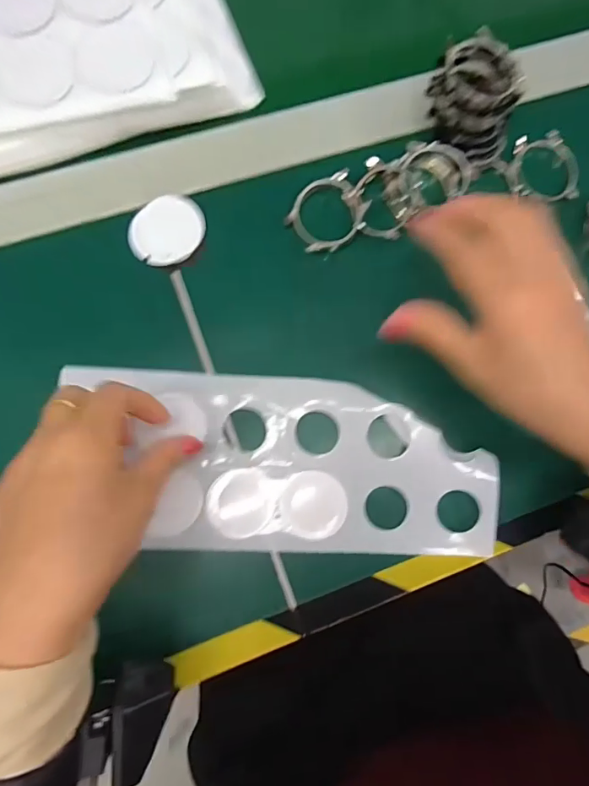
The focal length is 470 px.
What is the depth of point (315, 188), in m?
0.314
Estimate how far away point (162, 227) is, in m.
0.305
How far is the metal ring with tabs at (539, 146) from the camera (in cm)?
34.1
